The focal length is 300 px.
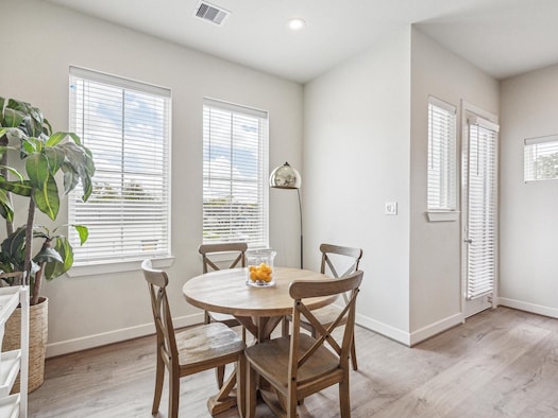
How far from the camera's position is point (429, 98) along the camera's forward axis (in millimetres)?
3002

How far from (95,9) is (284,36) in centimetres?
171

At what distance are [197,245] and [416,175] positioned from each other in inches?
91.7

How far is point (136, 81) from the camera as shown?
2829 millimetres

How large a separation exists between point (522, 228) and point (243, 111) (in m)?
3.79

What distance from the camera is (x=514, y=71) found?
3754 millimetres

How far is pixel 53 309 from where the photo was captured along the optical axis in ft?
7.97

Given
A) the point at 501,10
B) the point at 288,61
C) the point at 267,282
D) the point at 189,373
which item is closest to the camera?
the point at 189,373

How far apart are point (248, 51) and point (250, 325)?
2.81 metres

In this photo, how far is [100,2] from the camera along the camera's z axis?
2453mm

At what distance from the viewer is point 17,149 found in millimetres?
1879

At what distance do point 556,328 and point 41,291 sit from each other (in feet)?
16.7

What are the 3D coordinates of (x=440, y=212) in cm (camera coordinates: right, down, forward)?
(165, 4, 308)

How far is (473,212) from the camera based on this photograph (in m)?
3.54

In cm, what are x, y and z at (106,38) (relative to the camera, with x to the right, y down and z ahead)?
(-159, -157, 269)

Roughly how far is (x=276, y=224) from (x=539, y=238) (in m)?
3.20

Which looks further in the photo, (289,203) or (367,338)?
(289,203)

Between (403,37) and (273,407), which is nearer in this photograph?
(273,407)

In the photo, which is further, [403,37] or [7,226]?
[403,37]

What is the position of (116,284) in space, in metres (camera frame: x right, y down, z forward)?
(-1.52, 0.71, 2.72)

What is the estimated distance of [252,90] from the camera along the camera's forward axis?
3.61m

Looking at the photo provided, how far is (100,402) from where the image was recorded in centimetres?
190

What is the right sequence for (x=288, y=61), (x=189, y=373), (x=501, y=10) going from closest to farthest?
(x=189, y=373)
(x=501, y=10)
(x=288, y=61)
